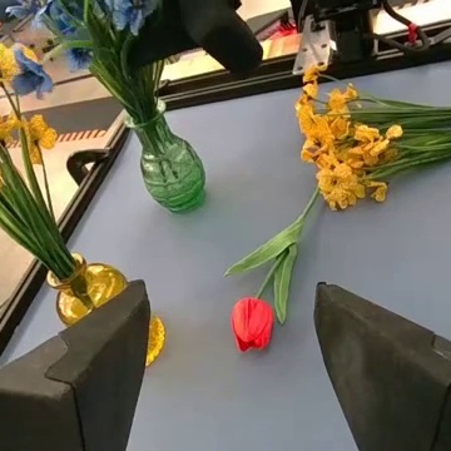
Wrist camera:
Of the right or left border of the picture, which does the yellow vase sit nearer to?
left

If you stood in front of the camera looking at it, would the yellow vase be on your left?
no

